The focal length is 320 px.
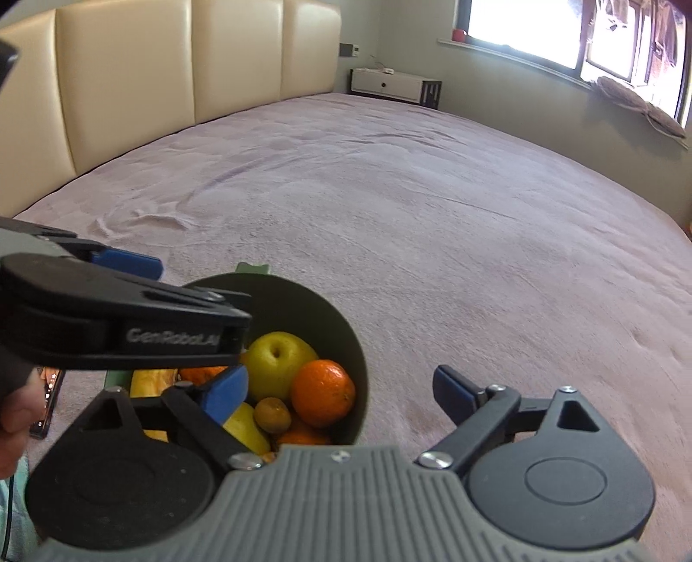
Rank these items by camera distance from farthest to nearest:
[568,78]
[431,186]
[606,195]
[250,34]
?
[568,78]
[250,34]
[606,195]
[431,186]

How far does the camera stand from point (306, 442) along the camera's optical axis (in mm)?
215

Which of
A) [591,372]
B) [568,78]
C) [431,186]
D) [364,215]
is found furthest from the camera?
[568,78]

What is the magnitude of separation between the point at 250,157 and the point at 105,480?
0.771 m

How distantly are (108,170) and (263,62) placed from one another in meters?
0.779

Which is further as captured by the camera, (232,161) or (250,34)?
(250,34)

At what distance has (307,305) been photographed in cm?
26.8

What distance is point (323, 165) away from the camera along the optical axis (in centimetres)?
68.1

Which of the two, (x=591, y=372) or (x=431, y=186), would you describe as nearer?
(x=591, y=372)

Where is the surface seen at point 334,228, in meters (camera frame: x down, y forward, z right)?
(-0.093, 0.483, -0.009)

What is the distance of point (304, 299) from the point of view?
10.57 inches

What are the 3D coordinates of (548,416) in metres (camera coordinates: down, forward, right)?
(0.033, 0.068, 0.055)

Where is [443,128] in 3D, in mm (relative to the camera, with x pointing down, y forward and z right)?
(-617, 1082, 390)

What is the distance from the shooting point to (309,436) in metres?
0.218

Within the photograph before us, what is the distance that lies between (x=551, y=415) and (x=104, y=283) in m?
0.131

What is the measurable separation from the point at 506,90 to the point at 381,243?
1969mm

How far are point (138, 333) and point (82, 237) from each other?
0.559m

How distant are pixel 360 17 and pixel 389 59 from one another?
418mm

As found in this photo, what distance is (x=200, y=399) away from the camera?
98 mm

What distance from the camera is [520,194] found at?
26.14 inches

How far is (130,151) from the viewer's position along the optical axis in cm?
78.4

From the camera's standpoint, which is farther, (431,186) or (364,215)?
(431,186)

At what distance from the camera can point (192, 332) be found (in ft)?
0.297
